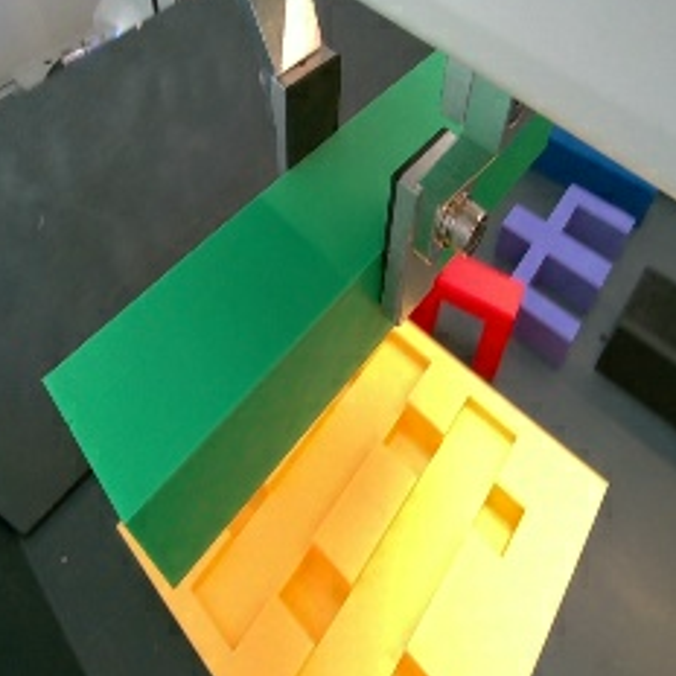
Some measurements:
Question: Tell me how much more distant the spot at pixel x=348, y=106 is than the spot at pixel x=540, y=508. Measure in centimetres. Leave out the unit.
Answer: 20.9

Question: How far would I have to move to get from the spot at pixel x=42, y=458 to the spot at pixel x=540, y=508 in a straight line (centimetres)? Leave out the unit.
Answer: 36.0

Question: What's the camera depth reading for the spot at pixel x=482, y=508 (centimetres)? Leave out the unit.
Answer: 32.3

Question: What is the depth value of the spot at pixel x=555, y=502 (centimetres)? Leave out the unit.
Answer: 30.0

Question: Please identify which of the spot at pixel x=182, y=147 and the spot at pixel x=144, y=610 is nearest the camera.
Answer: spot at pixel x=144, y=610

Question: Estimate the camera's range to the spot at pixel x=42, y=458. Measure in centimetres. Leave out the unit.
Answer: 33.9

